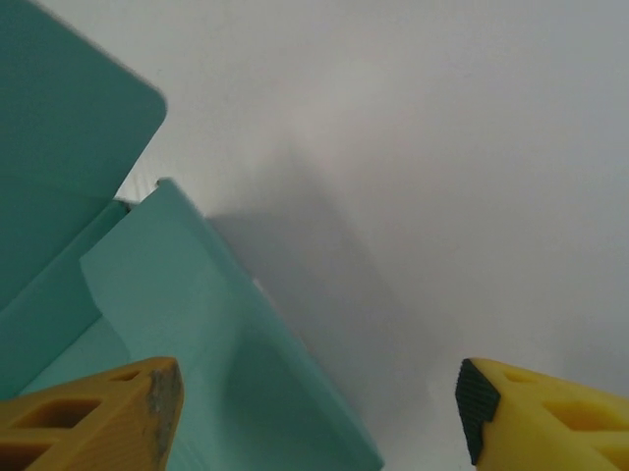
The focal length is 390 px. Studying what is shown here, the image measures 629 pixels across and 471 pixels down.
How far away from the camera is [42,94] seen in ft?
0.247

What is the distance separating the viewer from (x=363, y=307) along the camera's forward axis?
14.3cm

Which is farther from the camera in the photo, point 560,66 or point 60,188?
point 560,66

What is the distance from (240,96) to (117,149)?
0.234 ft

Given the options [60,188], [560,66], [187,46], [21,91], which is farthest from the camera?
[187,46]

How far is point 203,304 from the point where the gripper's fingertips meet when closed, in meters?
0.039

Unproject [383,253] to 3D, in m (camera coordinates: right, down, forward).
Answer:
(0.025, 0.007, 0.143)

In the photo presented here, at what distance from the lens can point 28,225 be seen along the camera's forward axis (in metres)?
0.097

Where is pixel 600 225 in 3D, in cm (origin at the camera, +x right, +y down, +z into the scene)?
(9.6, -0.3, 12.8)

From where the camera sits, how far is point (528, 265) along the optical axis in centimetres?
13.2

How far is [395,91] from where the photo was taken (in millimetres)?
145

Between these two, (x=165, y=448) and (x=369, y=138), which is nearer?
(x=165, y=448)

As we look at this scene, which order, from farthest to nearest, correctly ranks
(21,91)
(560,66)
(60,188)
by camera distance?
(560,66), (60,188), (21,91)

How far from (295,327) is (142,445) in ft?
0.252

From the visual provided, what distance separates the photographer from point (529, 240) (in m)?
0.133

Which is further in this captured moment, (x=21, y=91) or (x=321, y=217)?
(x=321, y=217)

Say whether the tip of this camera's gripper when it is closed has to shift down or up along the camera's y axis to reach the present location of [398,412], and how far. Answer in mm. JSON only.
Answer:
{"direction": "down", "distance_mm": 29}

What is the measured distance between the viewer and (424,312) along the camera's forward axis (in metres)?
0.139

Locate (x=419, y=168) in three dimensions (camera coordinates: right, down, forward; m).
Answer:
(0.038, -0.025, 0.142)

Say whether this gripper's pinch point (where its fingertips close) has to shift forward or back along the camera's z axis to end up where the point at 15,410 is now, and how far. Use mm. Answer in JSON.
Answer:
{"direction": "back", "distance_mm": 26}

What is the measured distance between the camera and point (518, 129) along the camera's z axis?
13.5cm

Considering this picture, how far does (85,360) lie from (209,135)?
0.110 m

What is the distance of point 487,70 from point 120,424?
0.500 ft

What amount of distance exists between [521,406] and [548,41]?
12.8 cm

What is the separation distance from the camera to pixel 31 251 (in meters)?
0.105

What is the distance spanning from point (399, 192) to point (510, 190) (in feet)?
0.126

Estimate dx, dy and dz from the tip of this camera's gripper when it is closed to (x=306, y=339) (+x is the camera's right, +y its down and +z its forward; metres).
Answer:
(-0.005, 0.004, 0.054)
